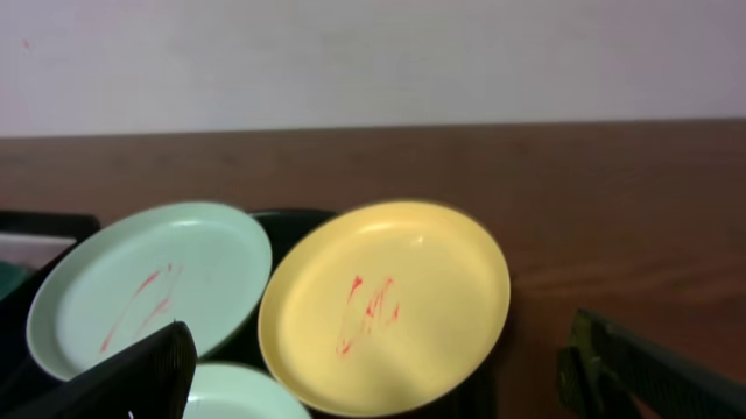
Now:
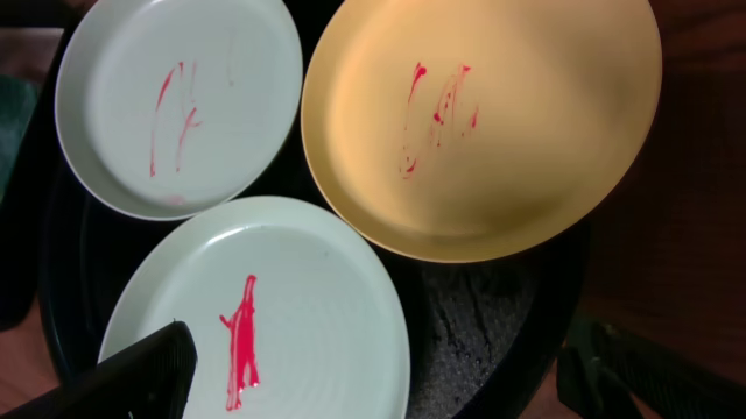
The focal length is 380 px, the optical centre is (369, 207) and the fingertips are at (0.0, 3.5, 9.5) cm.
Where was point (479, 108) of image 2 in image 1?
[399, 306]
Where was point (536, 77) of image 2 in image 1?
[438, 286]
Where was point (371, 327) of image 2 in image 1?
out of view
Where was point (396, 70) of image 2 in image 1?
[340, 281]
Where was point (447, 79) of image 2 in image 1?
[377, 287]
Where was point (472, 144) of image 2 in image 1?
[394, 331]
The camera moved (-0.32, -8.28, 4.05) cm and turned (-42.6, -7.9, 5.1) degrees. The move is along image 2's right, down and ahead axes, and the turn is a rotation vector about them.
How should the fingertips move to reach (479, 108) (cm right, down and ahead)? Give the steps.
Match in image 1: (399, 306)
Lens distortion: small
Without the rotation = (399, 306) rotated by (42.6, 7.9, -5.1) degrees = (457, -3)
Parallax in y = -3 - 108 = -111 px
Pixels from centre = -3 - 207 = -210 px
Depth = (focal length * move down - pixels from centre * move ahead) / parallax = (380 * (-8.28) - (-210) * 4.05) / (-111) = (-3146.4 - (-850.5)) / (-111) = -2295.9 / (-111) = 20.7 cm
Right of the camera = (x - centre x) * depth / focal length = (479 - 369) * 20.7 / 380 = 6.0 cm
Down from the camera = (y - centre y) * depth / focal length = (108 - 207) * 20.7 / 380 = -5.4 cm
From the fingertips = (right, down, depth) - fingertips = (6.0, -5.4, 20.7) - (0.0, 3.5, 9.5) = (6.0, -8.9, 11.2) cm
If I closed now, would that point be between the fingertips? no
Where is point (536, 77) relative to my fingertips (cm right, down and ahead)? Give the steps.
Match in image 1: (438, 286)
Lens distortion: small
Without the rotation = (438, 286) rotated by (42.6, 7.9, -5.1) degrees = (505, -35)
Parallax in y = -35 - 77 = -112 px
Pixels from centre = -35 - 207 = -242 px
Depth = (focal length * move down - pixels from centre * move ahead) / parallax = (380 * (-8.28) - (-242) * 4.05) / (-112) = (-3146.4 - (-980.1)) / (-112) = -2166.3 / (-112) = 19.3 cm
Right of the camera = (x - centre x) * depth / focal length = (536 - 369) * 19.3 / 380 = 8.5 cm
Down from the camera = (y - centre y) * depth / focal length = (77 - 207) * 19.3 / 380 = -6.6 cm
From the fingertips = (right, down, depth) - fingertips = (8.5, -6.6, 19.3) - (0.0, 3.5, 9.5) = (8.5, -10.1, 9.8) cm
If I closed now, would that point be between the fingertips? no
